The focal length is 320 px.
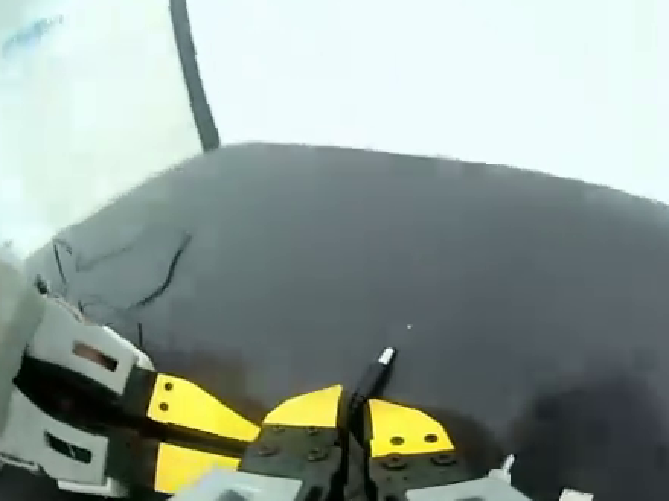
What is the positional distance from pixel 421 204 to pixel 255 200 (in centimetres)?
18.9

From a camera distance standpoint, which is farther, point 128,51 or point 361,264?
point 128,51

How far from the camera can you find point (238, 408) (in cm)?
12.9

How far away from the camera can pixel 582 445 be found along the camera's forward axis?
7.1cm

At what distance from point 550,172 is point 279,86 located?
0.437 metres

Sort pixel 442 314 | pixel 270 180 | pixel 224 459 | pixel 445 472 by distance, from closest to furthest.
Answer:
pixel 445 472 < pixel 224 459 < pixel 442 314 < pixel 270 180

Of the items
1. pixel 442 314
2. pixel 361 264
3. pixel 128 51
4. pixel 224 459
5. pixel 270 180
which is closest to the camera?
pixel 224 459

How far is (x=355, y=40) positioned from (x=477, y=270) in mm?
323

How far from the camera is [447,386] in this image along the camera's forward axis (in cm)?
11.6

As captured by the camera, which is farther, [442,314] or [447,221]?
[447,221]

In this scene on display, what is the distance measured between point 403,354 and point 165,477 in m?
0.113

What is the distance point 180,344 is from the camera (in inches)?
6.86

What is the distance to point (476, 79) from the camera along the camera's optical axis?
0.839 ft

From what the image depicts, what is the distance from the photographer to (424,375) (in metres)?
0.123

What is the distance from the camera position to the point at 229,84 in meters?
0.615

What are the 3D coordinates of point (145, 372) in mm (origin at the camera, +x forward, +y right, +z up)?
(112, -82, -51)

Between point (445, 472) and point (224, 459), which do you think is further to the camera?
point (224, 459)

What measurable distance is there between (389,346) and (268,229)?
6.74 inches

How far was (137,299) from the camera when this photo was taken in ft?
0.759

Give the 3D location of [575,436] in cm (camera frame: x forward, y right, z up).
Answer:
(7.6, 8.4, -6.8)

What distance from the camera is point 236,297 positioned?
0.203 m

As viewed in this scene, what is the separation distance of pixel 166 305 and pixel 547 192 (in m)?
0.317

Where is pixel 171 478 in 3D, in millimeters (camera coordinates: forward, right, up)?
(81, -60, -80)
